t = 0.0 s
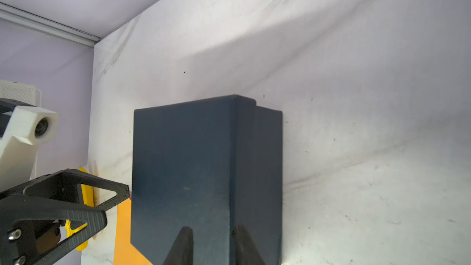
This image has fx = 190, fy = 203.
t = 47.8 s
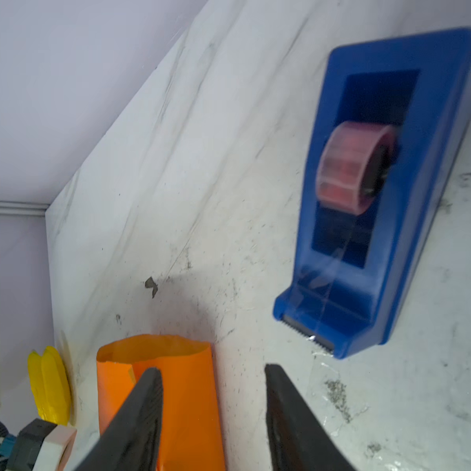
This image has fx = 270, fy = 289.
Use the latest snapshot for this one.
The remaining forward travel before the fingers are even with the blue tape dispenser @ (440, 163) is 6 cm.
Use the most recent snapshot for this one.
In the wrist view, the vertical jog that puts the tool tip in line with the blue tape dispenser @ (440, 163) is 6 cm up.
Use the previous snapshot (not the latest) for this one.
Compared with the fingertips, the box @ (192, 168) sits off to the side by 1 cm left.
